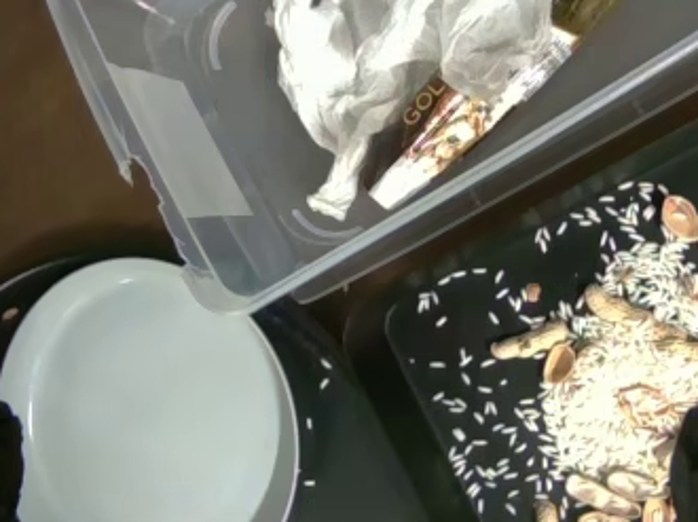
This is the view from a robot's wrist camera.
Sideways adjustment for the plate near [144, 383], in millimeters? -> Left: 113mm
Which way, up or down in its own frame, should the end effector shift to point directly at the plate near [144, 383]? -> Down
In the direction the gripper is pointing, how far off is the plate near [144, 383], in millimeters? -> 232mm
